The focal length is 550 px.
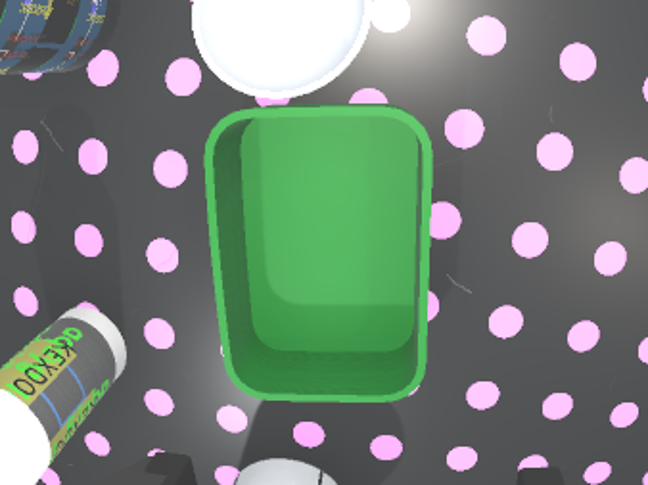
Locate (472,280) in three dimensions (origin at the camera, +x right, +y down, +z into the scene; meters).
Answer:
(0.075, 0.019, 0.274)

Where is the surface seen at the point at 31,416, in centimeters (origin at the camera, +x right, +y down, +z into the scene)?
(-13.2, 7.2, 21.5)

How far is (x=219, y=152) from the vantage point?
0.231m

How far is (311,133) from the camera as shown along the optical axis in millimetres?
260

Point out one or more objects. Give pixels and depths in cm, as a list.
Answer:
- bowl [282, 10]: 24.4 cm
- tray [321, 250]: 27.5 cm
- bottle [18, 424]: 20.6 cm

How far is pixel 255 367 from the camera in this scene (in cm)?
27.0

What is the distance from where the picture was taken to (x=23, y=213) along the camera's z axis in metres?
0.292

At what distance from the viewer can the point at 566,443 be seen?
0.295m

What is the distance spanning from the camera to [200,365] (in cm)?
30.5

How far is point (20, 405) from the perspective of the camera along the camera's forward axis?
0.702 ft

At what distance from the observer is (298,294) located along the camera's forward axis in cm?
28.3
